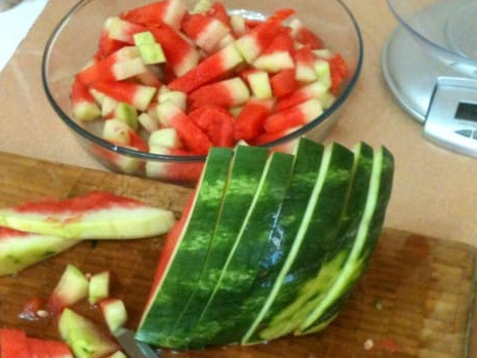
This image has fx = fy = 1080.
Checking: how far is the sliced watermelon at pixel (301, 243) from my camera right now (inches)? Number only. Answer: 29.2
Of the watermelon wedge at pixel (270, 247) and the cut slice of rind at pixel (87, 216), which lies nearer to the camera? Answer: watermelon wedge
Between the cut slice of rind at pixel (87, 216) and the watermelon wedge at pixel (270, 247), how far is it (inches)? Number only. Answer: 7.4
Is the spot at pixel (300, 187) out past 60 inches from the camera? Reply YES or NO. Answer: NO
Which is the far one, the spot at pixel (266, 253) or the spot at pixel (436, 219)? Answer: spot at pixel (436, 219)
